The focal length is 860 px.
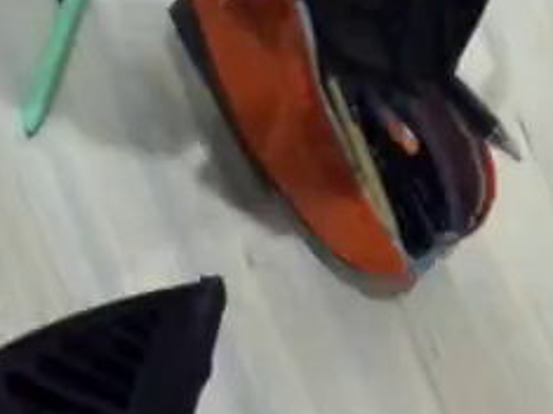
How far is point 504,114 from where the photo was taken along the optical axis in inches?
22.96

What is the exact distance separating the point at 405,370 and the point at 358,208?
0.108 m

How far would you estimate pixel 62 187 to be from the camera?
51.8cm

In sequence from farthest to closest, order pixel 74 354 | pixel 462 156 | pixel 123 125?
pixel 123 125, pixel 462 156, pixel 74 354

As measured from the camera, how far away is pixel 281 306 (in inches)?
20.60

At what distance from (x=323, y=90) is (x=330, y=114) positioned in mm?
14

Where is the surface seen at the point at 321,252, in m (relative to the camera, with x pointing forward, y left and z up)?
(0.535, -0.028, -0.028)

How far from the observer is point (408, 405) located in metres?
0.522

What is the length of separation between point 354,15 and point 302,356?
0.269 meters

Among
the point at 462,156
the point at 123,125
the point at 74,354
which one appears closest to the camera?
the point at 74,354

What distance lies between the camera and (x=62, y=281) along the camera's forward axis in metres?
0.506

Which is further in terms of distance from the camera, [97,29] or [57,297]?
[97,29]

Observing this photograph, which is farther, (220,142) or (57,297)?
(220,142)

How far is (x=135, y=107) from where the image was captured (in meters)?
0.537

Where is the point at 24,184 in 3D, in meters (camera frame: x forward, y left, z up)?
(0.516, 0.139, 0.012)

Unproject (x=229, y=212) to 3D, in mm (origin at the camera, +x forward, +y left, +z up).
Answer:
(532, 27, -4)

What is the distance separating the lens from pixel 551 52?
603 mm

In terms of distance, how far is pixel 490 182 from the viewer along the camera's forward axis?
48.2 cm

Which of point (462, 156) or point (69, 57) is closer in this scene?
point (462, 156)

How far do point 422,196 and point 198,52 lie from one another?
0.165 metres

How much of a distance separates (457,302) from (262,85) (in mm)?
184

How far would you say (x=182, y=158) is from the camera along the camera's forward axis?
534 mm
